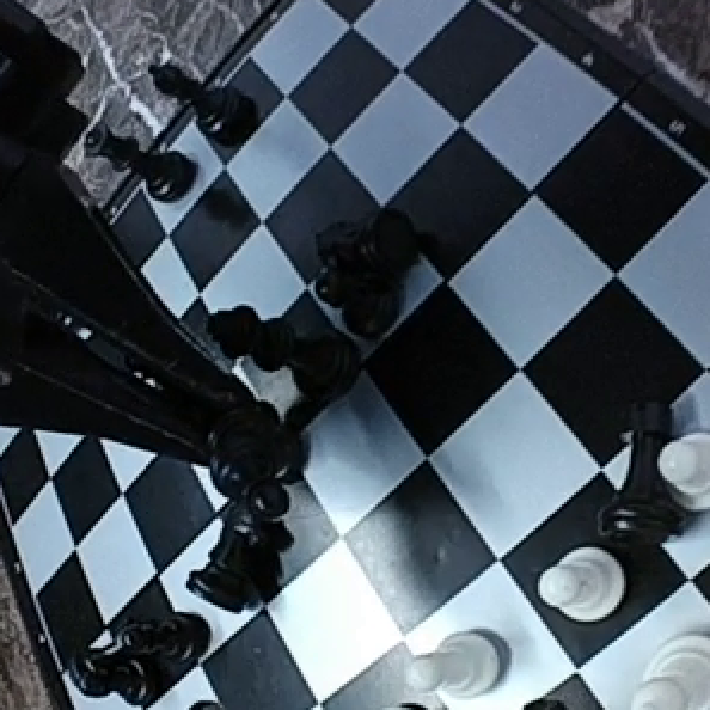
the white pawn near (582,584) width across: 1.6 centimetres
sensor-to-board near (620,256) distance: 18.4 centimetres
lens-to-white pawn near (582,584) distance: 16.2 centimetres
